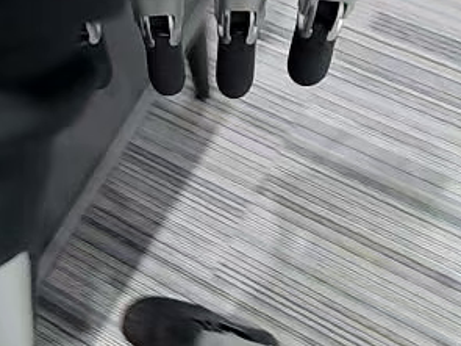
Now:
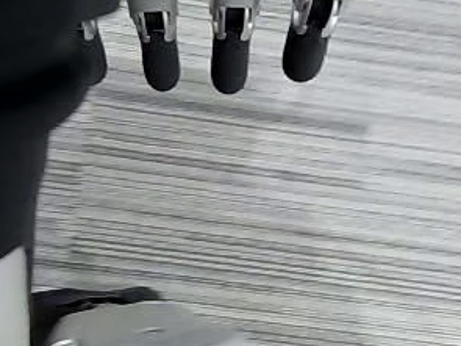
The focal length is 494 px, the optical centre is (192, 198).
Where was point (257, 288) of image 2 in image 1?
out of view
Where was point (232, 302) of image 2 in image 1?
out of view
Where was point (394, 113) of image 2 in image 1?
out of view
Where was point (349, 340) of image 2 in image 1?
out of view
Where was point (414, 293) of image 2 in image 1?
out of view
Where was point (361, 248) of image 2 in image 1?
out of view
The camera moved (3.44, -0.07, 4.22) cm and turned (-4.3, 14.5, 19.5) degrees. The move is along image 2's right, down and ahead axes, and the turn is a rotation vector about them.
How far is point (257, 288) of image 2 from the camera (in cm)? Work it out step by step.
Match in image 1: out of view, so can't triangulate
Depth ~ 53.8 cm
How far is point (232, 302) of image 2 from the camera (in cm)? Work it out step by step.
Match in image 1: out of view, so can't triangulate
Depth ~ 53.3 cm
